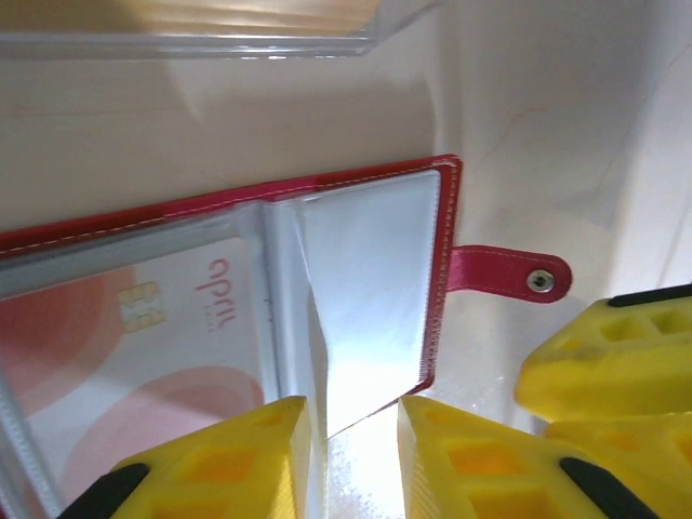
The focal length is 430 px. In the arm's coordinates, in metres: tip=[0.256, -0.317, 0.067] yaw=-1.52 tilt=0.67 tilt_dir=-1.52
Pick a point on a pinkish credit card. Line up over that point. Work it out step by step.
Pinkish credit card: at (130, 346)
Going straight down, the gripper lands at: (264, 333)
Offset right in the image ≈ -0.033 m
Offset up in the image ≈ 0.011 m (measured in the arm's xy plane; from this camera angle, the point appears below the landing spot)
Image right, in the arm's axes = (cos(yaw), sin(yaw)) = (cos(-1.52), sin(-1.52)) = (0.051, -0.999)
Image up, in the arm's axes = (-sin(yaw), cos(yaw)) = (0.999, 0.051)
Move = offset right · image right + offset up · image up = -0.033 · (0.051, -0.999) + 0.011 · (0.999, 0.051) = (0.009, 0.034) m
New position = tip + move = (0.256, -0.317) + (0.009, 0.034) = (0.265, -0.283) m
Distance to move = √(0.009² + 0.034²) = 0.035 m
Already lined up (within 0.02 m)? 0.035 ≥ 0.02, so no
